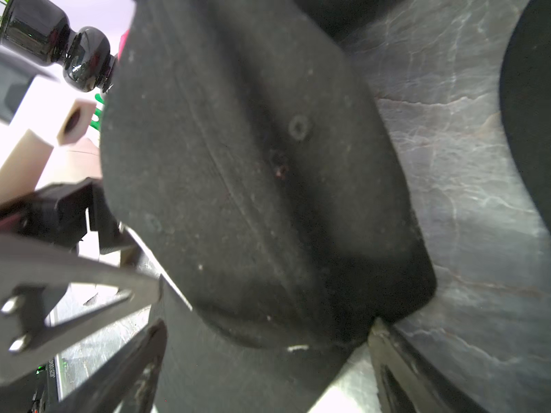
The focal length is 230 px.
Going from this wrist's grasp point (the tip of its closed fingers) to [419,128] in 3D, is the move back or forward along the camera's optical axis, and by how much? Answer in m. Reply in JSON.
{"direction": "forward", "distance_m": 0.021}

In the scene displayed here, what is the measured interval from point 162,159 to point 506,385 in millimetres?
135

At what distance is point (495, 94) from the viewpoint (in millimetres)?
103

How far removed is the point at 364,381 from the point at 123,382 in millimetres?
96

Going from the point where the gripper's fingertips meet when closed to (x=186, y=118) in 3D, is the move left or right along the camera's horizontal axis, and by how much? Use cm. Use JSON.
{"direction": "left", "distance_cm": 2.3}

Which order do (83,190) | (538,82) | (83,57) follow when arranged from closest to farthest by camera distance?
1. (538,82)
2. (83,190)
3. (83,57)

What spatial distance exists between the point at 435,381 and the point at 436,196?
69 mm

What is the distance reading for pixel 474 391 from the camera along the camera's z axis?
87 millimetres

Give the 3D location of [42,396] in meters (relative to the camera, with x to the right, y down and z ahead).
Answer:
(-0.346, 0.263, 0.333)

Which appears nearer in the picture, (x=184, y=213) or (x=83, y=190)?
(x=184, y=213)

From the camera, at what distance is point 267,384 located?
0.133 m

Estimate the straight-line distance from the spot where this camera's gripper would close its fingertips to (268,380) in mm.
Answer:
57

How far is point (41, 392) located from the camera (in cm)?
33.7

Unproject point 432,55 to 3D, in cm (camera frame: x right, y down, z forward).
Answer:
(8.1, -7.3, 12.2)

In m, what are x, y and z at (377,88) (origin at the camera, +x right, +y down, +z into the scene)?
(0.059, -0.064, 0.136)

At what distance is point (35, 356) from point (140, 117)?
0.391 feet

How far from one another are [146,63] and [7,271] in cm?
10.9

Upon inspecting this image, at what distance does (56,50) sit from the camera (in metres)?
0.339

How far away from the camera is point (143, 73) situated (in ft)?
0.220

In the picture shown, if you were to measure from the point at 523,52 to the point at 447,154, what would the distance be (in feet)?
0.144

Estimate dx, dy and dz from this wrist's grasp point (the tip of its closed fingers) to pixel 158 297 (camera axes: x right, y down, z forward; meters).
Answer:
(-0.067, 0.003, 0.042)

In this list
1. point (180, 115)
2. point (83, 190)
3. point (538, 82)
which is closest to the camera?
point (180, 115)

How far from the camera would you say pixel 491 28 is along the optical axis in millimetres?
109

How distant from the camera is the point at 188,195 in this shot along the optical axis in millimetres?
76

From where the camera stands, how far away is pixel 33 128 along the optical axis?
0.360 ft

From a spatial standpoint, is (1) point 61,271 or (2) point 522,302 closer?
(2) point 522,302

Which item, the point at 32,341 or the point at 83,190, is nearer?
the point at 32,341
